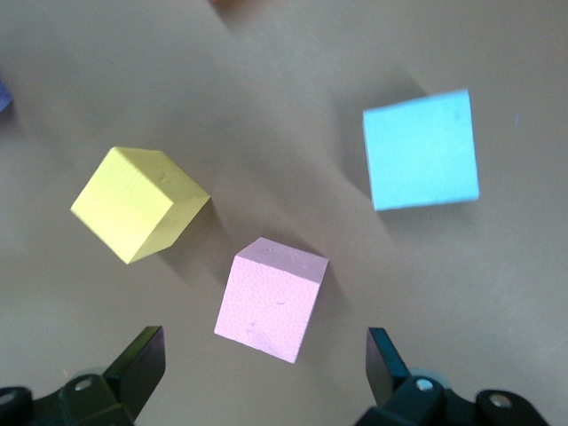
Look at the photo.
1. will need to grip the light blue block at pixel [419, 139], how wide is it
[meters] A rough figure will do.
about 0.06 meters
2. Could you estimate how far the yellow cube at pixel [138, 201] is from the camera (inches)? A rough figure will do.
about 9 inches
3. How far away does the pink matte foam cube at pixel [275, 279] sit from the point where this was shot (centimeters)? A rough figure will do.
about 23 centimeters
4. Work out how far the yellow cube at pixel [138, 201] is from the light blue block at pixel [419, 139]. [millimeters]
about 189 millimeters
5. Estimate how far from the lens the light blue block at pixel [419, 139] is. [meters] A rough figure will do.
about 0.20 meters
